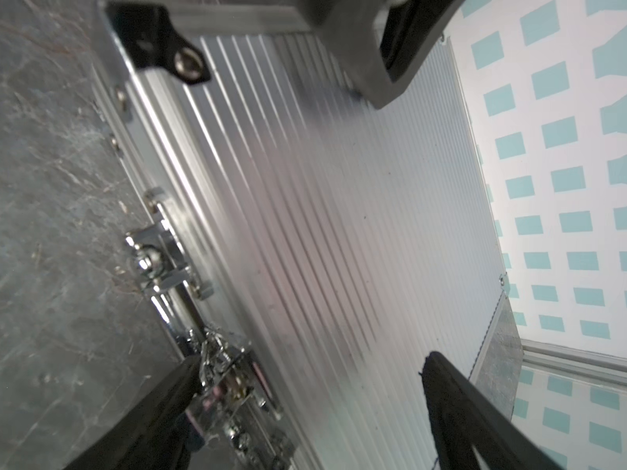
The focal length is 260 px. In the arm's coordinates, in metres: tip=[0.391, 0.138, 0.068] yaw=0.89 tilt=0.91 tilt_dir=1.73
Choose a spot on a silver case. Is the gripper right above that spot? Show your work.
Silver case: pixel (328, 204)
Where the gripper would land: (311, 378)
Error right in the picture ≈ 0.003 m
Error up in the picture ≈ 0.059 m
Picture right, in the arm's axes = (cos(yaw), sin(yaw)) = (cos(0.89), sin(0.89)) = (0.629, 0.777)
Picture up, in the arm's axes = (-sin(yaw), cos(yaw)) = (-0.777, 0.629)
Move = error right × picture right + error up × picture up = 0.003 × (0.629, 0.777) + 0.059 × (-0.777, 0.629) = (-0.044, 0.039) m
New position = tip + move = (0.391, 0.138) + (-0.044, 0.039) = (0.347, 0.177) m
Length of the move = √((-0.044)² + 0.039²) = 0.059 m
Lined up (within 0.02 m)? 0.059 ≥ 0.02, so no
